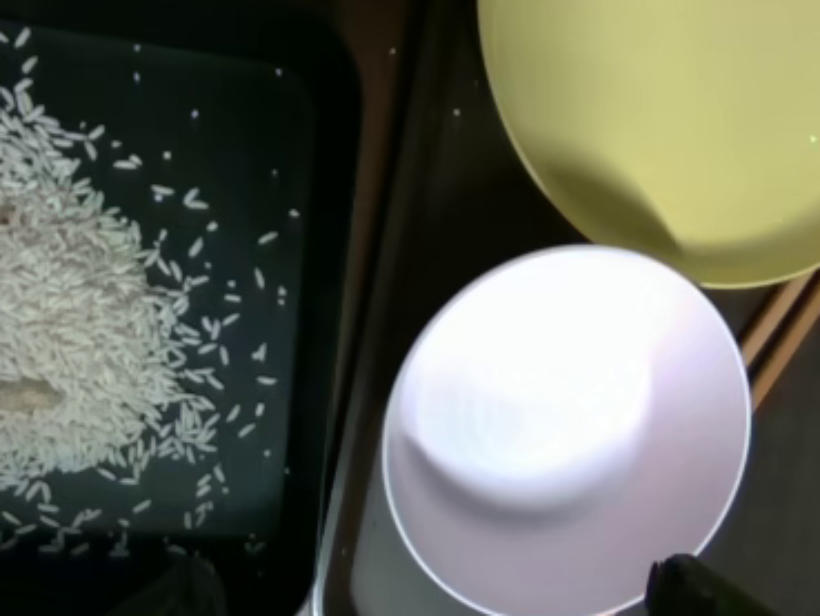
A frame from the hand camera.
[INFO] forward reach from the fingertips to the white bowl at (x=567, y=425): 15 centimeters.
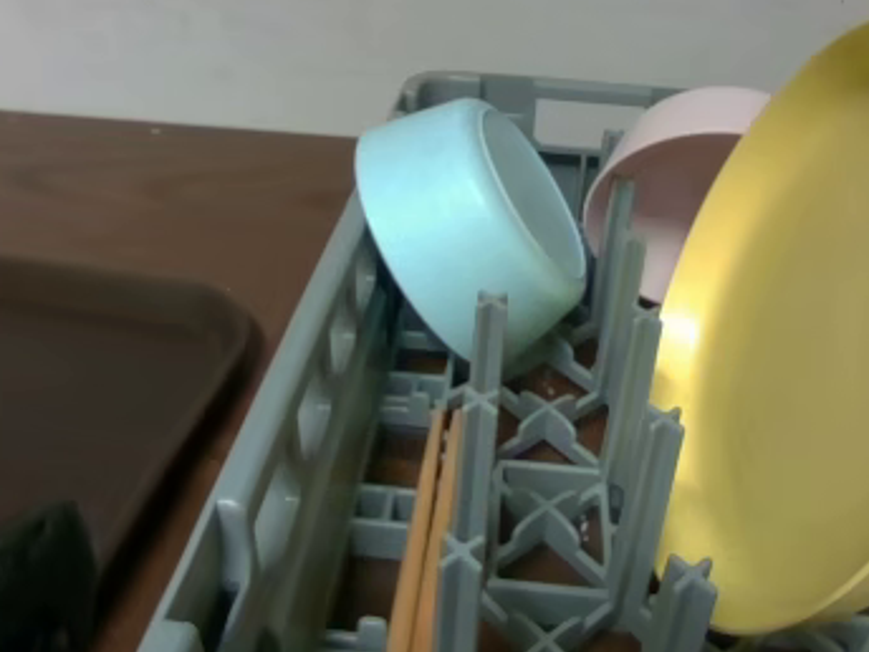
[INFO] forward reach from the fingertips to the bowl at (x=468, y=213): 21 centimeters.
